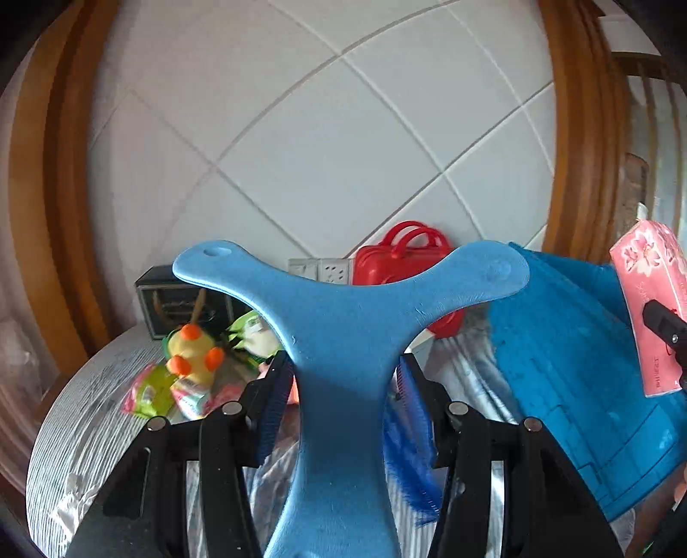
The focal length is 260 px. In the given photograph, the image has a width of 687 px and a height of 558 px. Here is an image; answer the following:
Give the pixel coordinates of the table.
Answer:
(81, 412)

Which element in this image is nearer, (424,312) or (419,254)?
(424,312)

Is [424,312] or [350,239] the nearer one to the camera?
[424,312]

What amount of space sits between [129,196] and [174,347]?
45.3cm

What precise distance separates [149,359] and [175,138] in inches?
22.33

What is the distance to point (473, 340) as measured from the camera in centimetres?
67.2

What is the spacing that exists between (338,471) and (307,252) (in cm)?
62.7

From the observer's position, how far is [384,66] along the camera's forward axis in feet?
1.58

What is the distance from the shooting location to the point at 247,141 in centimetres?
53.2

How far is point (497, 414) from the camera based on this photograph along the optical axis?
0.42m

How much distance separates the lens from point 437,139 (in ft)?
1.92

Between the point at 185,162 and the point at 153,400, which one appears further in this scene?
the point at 185,162

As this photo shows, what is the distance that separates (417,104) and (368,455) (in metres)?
0.73

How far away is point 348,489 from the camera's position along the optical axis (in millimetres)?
78

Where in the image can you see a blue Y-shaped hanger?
[343,326]

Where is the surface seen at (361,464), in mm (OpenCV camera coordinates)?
(7, 66, 85)

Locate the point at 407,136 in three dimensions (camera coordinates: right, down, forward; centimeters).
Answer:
(16.5, -39.2, 57.7)

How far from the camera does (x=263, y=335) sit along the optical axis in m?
0.46

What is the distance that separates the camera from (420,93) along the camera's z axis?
0.52 metres
